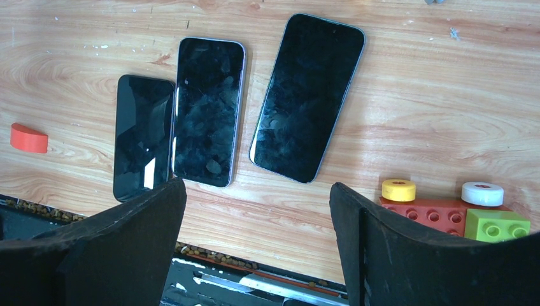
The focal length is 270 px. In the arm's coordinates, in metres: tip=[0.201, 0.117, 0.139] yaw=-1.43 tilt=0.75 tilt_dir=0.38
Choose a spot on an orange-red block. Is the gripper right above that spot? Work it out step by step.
Orange-red block: at (28, 140)
Where the gripper would land: (290, 151)
Offset right in the picture ≈ -0.328 m
Offset up in the picture ≈ 0.007 m
Picture right, in the arm's axes = (cos(yaw), sin(yaw)) = (cos(-1.43), sin(-1.43)) = (0.140, -0.990)
Picture up, in the arm's axes = (-sin(yaw), cos(yaw)) = (0.990, 0.140)
Move = offset right × picture right + offset up × picture up = -0.328 × (0.140, -0.990) + 0.007 × (0.990, 0.140) = (-0.039, 0.326) m
Goal = tip + move = (0.201, 0.117) + (-0.039, 0.326) = (0.162, 0.443) m
Distance to move = √((-0.039)² + 0.326²) = 0.328 m
Lined up (within 0.02 m)? 0.328 ≥ 0.02, so no
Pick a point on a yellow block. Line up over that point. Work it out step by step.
Yellow block: at (398, 188)
Where the gripper would land: (290, 151)
Offset right in the picture ≈ 0.094 m
Offset up in the picture ≈ -0.025 m
Picture right, in the arm's axes = (cos(yaw), sin(yaw)) = (cos(-1.43), sin(-1.43)) = (0.140, -0.990)
Picture up, in the arm's axes = (-sin(yaw), cos(yaw)) = (0.990, 0.140)
Move = offset right × picture right + offset up × picture up = 0.094 × (0.140, -0.990) + (-0.025) × (0.990, 0.140) = (-0.012, -0.097) m
Goal = tip + move = (0.201, 0.117) + (-0.012, -0.097) = (0.189, 0.020) m
Distance to move = √((-0.012)² + (-0.097)²) = 0.098 m
Lined up before moving (within 0.02 m)? 0.098 ≥ 0.02, so no
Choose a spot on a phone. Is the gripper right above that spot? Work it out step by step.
Phone: at (321, 48)
Where the gripper would land: (290, 151)
Offset right in the picture ≈ 0.028 m
Offset up in the picture ≈ 0.094 m
Picture right, in the arm's axes = (cos(yaw), sin(yaw)) = (cos(-1.43), sin(-1.43)) = (0.140, -0.990)
Picture up, in the arm's axes = (-sin(yaw), cos(yaw)) = (0.990, 0.140)
Move = offset right × picture right + offset up × picture up = 0.028 × (0.140, -0.990) + 0.094 × (0.990, 0.140) = (0.097, -0.015) m
Goal = tip + move = (0.201, 0.117) + (0.097, -0.015) = (0.298, 0.102) m
Distance to move = √(0.097² + (-0.015)²) = 0.098 m
Lined up (within 0.02 m)? 0.098 ≥ 0.02, so no
